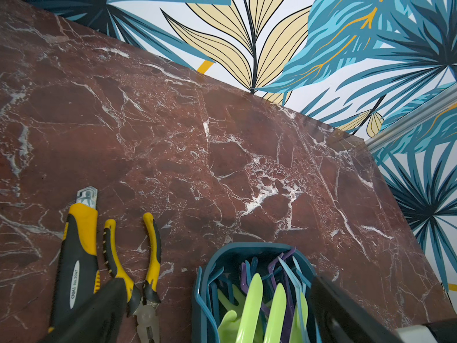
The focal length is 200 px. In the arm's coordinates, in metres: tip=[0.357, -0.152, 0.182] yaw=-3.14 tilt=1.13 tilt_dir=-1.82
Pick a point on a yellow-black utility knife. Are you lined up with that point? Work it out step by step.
Yellow-black utility knife: at (77, 257)
Going straight down, the gripper lands at: (150, 302)
Offset right in the picture: about -0.078 m
Offset up in the picture: about 0.033 m
Picture right, in the arm's axes = (cos(yaw), sin(yaw)) = (cos(-3.14), sin(-3.14)) = (-1.000, -0.002)
Picture up, in the arm's axes = (-sin(yaw), cos(yaw)) = (0.002, -1.000)
Move = offset right * picture right + offset up * picture up = -0.078 * (-1.000, -0.002) + 0.033 * (0.002, -1.000) = (0.078, -0.033) m
New position = tip + move = (0.357, -0.152) + (0.078, -0.033) = (0.435, -0.185) m
Distance to move = sqrt(0.078^2 + (-0.033)^2) = 0.085 m
Lined up (within 0.02 m)? 0.085 >= 0.02, so no
